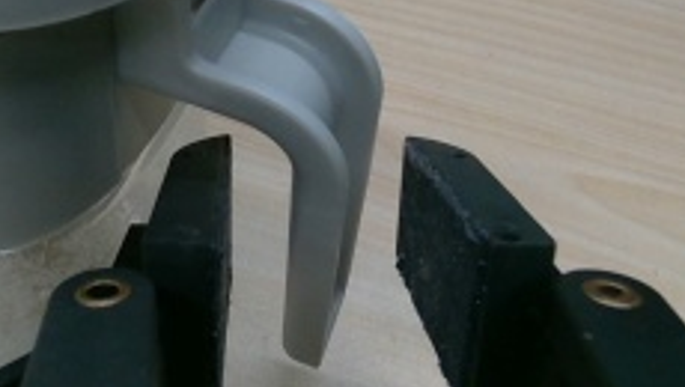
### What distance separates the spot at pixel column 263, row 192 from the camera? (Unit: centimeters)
18.5 cm

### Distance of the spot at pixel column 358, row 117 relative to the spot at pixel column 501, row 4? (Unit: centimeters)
18.8 cm

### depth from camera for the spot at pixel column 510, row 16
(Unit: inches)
10.2 in

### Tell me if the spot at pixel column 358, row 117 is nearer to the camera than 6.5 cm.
nope

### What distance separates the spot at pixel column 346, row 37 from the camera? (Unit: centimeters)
9.1 cm

